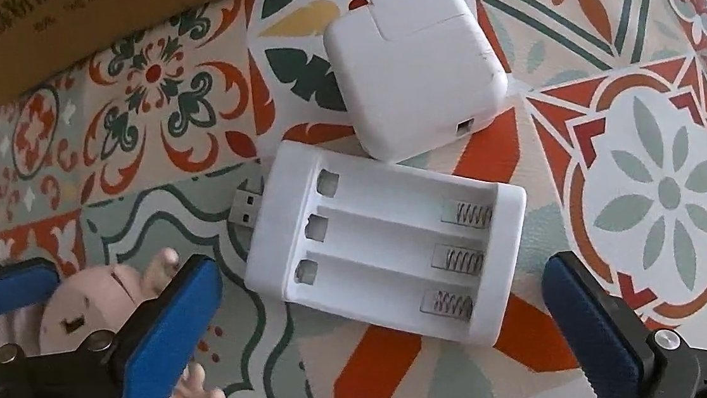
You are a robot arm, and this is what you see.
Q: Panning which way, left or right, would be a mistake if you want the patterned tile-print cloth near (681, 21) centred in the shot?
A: left
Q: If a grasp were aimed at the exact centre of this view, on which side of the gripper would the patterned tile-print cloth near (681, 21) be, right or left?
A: right
